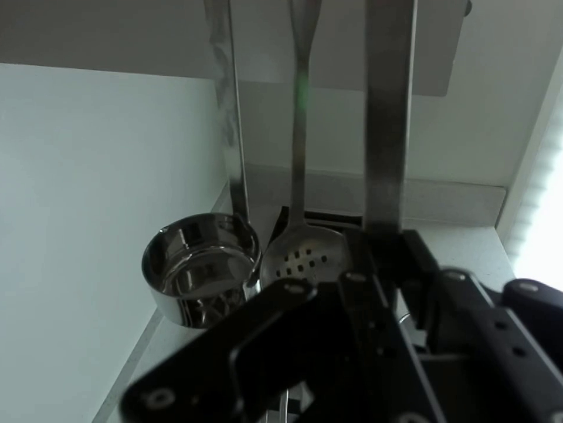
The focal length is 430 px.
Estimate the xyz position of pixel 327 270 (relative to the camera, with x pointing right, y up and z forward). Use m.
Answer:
(0.031, -0.039, 0.285)

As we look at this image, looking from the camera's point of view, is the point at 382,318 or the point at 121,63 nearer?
the point at 382,318

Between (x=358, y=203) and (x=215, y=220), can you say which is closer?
(x=215, y=220)

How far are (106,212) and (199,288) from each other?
0.289 metres

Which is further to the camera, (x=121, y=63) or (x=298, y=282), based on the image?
(x=121, y=63)

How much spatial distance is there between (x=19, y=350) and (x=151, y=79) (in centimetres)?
35.9

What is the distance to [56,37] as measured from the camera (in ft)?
0.987

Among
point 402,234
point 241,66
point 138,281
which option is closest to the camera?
point 402,234

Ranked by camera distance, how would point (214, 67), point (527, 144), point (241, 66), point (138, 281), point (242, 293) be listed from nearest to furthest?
1. point (214, 67)
2. point (242, 293)
3. point (241, 66)
4. point (138, 281)
5. point (527, 144)

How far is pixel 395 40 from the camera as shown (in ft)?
0.406

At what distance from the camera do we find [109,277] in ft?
1.716

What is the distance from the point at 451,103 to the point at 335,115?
0.251 meters

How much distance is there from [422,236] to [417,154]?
0.193m

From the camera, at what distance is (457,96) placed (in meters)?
0.907

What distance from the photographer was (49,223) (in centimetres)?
40.8

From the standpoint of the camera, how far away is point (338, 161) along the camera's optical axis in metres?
1.030

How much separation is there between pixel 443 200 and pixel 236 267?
860 millimetres

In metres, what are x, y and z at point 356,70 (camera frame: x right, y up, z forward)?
(0.049, 0.091, 0.277)

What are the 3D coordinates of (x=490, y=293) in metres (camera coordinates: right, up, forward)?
(0.061, -0.024, 0.123)

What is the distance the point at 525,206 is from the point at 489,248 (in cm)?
21.8

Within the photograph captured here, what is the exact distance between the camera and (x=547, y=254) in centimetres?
114.0

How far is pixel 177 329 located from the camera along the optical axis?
2.308 feet

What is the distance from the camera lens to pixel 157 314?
2.132ft
